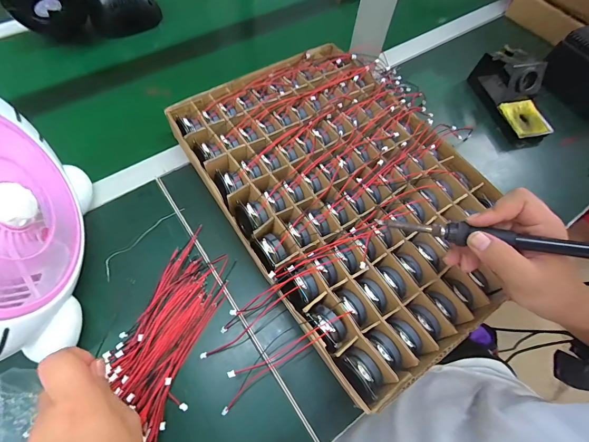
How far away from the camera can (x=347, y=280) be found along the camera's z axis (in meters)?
0.34

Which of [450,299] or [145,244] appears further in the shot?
[145,244]

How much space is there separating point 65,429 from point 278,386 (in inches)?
7.88

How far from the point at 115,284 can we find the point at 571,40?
889 mm

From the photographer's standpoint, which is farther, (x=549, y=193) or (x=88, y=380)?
(x=549, y=193)

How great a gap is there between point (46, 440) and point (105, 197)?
305 mm

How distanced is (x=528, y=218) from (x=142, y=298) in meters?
0.42

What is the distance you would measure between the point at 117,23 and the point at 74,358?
0.62 meters

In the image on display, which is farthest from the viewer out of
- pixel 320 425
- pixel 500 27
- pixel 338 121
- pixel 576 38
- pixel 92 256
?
pixel 500 27

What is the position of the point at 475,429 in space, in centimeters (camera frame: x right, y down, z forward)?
(16.8, 19.3, 28.3)

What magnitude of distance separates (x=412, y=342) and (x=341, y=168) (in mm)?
227

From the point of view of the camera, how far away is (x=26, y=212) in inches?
10.71

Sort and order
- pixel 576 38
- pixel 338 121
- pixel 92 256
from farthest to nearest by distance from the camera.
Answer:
pixel 576 38
pixel 338 121
pixel 92 256

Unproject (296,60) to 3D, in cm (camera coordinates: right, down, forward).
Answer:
(0.4, -26.2, 49.9)

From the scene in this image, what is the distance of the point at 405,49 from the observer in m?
0.94

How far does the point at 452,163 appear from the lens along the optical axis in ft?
1.48

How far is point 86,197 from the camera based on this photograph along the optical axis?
0.41 meters

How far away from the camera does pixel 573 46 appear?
0.57 m

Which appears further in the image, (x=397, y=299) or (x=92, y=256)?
(x=92, y=256)

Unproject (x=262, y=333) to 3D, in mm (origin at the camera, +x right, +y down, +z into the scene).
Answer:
(-38, 133, 362)

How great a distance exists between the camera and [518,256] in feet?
0.84

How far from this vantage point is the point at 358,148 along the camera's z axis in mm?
441

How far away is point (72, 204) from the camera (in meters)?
0.36
